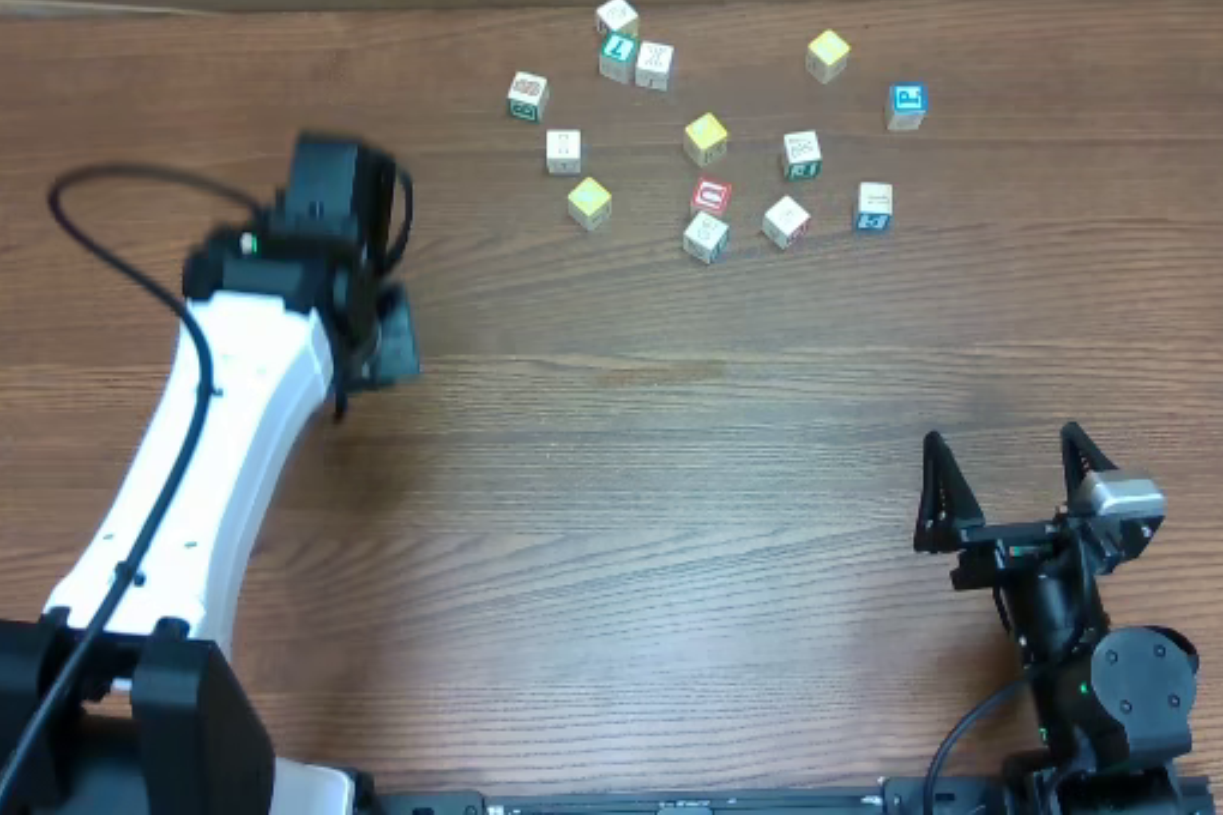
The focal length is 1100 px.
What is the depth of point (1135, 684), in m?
0.586
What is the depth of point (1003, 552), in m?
0.676
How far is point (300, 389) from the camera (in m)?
0.531
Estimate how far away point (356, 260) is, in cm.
56.1
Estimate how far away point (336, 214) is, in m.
0.609
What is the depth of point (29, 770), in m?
0.422
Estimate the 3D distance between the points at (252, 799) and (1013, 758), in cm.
48.8
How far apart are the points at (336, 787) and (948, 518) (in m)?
0.409
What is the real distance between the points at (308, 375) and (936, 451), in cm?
41.4
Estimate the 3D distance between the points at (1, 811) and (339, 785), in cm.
25.4
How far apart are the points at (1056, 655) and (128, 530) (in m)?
0.524
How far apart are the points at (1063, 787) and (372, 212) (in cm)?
52.9
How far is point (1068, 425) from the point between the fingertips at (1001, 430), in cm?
4.8
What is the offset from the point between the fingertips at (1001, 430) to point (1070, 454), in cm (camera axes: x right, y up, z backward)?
5.0, -1.7, -0.5
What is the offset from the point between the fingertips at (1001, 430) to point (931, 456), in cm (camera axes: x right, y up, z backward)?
-5.1, -1.7, 1.1
